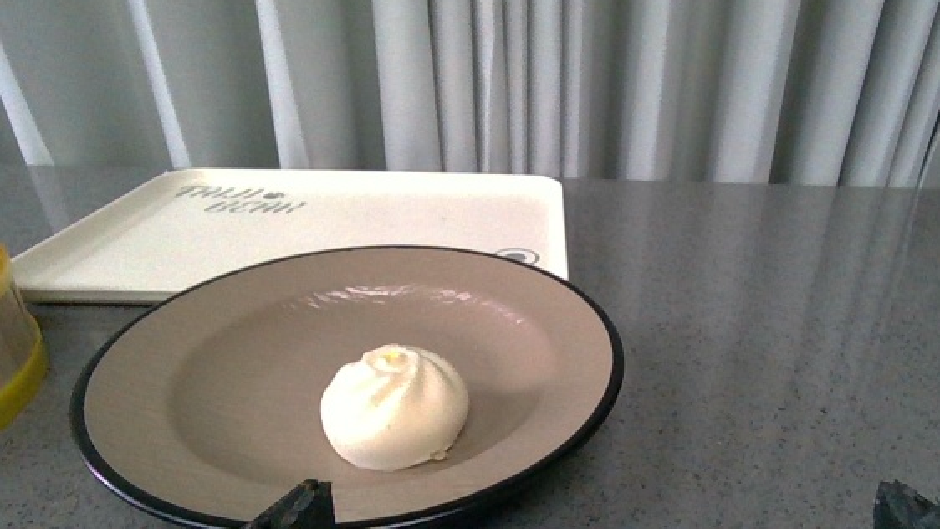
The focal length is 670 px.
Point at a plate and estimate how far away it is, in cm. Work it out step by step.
Location: (194, 409)
Edge pixels: (72, 426), (621, 357)
Apparent span = √((621 - 72)² + (426 - 357)²) = 553 px
Physical span ≈ 21.0 cm
Distance = focal length × physical span / apparent span = 670 × 21.0 / 553 = 25.4 cm
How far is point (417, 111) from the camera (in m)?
0.67
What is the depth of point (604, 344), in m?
0.30
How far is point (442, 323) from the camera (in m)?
0.36
